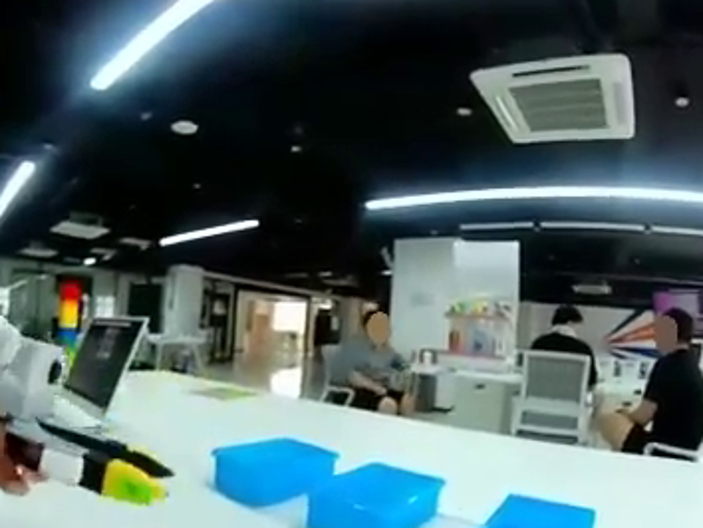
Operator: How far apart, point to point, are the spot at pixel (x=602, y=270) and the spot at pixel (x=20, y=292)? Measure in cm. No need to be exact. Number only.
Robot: 791
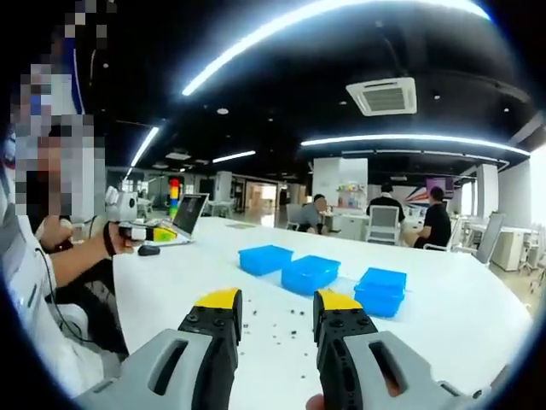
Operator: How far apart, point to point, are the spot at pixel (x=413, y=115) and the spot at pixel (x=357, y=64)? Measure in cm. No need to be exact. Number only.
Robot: 157
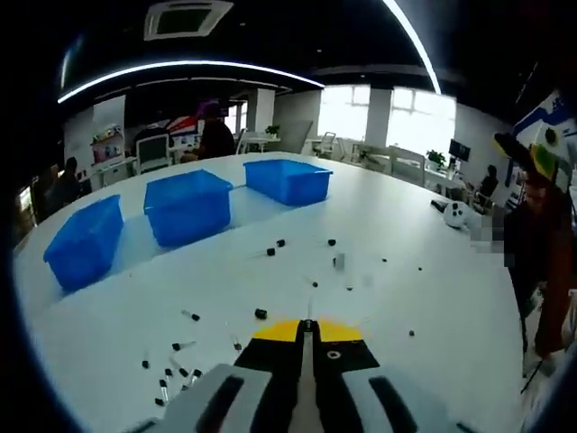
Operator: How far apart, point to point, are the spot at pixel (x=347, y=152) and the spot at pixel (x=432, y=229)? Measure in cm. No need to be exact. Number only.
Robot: 472
